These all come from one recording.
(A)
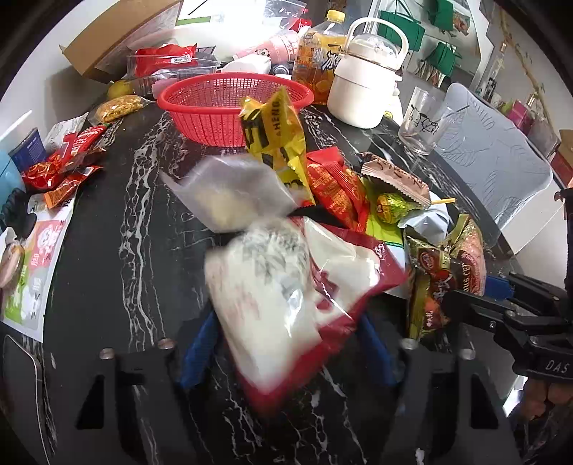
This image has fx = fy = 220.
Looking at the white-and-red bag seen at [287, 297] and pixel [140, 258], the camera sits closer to the white-and-red bag seen at [287, 297].
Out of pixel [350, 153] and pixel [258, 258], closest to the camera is pixel [258, 258].
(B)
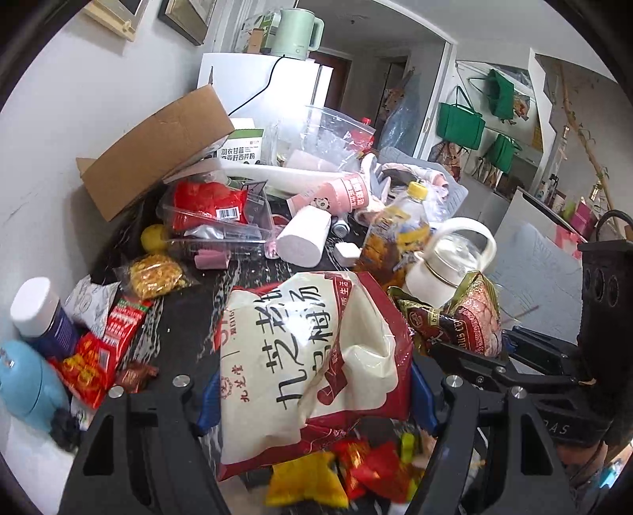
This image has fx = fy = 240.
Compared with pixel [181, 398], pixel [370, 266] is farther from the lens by 30 centimeters.
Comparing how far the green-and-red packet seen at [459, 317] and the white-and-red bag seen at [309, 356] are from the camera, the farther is the green-and-red packet.
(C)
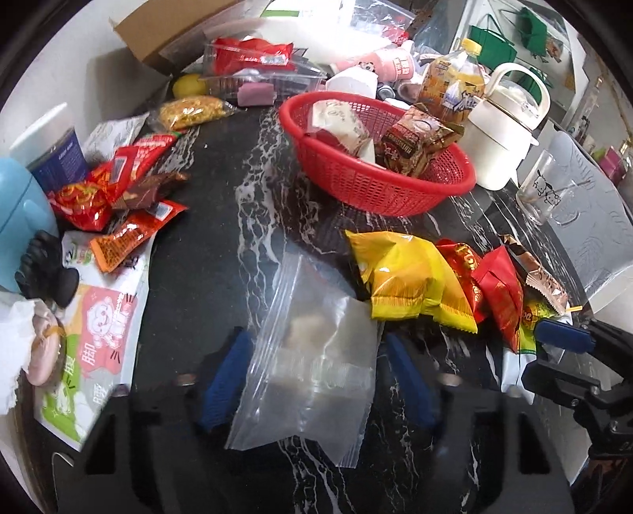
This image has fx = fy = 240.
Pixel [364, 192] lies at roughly 15 centimeters from the camera.
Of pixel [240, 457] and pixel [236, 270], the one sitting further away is pixel [236, 270].
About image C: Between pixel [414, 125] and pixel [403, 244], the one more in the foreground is pixel [403, 244].
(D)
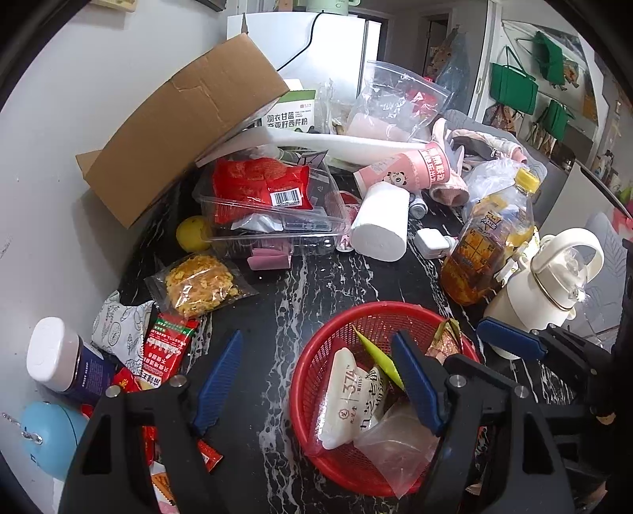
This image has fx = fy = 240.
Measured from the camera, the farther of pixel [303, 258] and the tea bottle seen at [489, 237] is pixel [303, 258].
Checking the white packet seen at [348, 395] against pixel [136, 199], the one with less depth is the white packet seen at [348, 395].
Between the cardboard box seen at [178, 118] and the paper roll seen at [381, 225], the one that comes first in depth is the cardboard box.
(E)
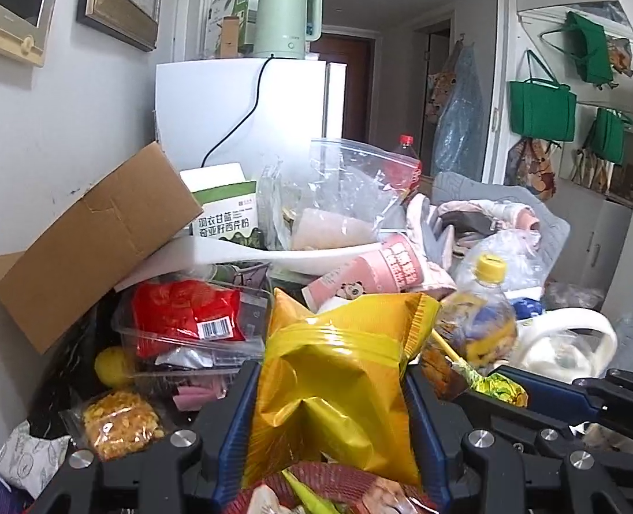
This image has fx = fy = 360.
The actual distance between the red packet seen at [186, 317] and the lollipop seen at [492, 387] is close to 36 centimeters.
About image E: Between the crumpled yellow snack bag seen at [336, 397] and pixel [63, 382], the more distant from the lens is pixel [63, 382].
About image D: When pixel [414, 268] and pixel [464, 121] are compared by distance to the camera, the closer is pixel [414, 268].
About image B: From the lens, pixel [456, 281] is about 26 centimeters away.
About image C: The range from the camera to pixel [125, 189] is 14 centimeters.
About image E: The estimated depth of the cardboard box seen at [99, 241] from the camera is 29 centimeters.
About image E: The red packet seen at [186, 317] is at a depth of 40 centimeters.
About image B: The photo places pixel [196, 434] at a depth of 5 centimeters.
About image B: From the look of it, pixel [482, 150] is 175 centimeters from the camera.
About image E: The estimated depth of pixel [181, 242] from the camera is 46 centimeters.
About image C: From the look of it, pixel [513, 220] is 25 centimeters from the camera.
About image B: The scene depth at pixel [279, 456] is 7 centimeters.
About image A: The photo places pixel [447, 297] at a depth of 10 centimeters.
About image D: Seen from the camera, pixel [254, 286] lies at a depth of 30 centimeters.
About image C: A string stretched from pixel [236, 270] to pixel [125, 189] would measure 12 centimeters.
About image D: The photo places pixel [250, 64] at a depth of 16 centimeters.
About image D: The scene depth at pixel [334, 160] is 46 centimeters.
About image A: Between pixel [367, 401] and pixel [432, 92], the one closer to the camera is pixel [367, 401].
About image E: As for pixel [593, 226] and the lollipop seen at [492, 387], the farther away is pixel [593, 226].
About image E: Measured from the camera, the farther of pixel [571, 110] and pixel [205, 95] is pixel [571, 110].
